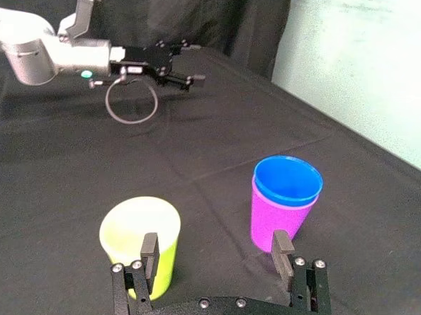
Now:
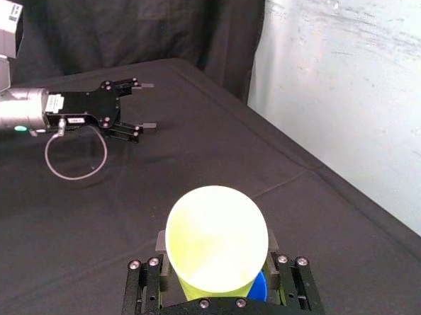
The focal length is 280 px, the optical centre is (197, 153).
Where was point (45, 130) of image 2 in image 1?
[102, 82]
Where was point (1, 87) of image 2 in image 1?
[79, 31]
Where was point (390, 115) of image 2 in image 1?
[409, 96]
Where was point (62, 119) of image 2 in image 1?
[123, 67]
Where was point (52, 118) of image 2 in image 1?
[114, 66]
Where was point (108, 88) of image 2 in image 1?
[162, 45]
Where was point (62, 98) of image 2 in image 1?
[124, 50]
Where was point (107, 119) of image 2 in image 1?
[163, 68]
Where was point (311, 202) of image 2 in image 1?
[340, 155]
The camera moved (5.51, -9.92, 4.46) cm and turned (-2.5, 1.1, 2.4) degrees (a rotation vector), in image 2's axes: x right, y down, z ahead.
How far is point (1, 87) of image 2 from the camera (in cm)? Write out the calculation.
In image 1: (79, 31)
Lens distortion: small
Without the rotation = (79, 31) rotated by (2.5, -1.1, -2.4) degrees = (65, 20)
Disparity in y = 20 - 87 = -67 px
Pixels from centre = 20 - 153 = -133 px
Depth = (focal length × move down - pixels from centre × move ahead) / disparity = (280 × (-9.92) - (-133) × 4.46) / (-67) = (-2777.6 - (-593.18)) / (-67) = -2184.42 / (-67) = 32.6 cm
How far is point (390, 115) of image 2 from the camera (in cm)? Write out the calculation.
In image 1: (409, 96)
Lens distortion: small
Without the rotation = (409, 96) rotated by (2.5, -1.1, -2.4) degrees = (400, 75)
Disparity in y = 75 - 115 = -40 px
Pixels from centre = 75 - 153 = -78 px
Depth = (focal length × move down - pixels from centre × move ahead) / disparity = (280 × (-9.92) - (-78) × 4.46) / (-40) = (-2777.6 - (-347.88)) / (-40) = -2429.72 / (-40) = 60.7 cm
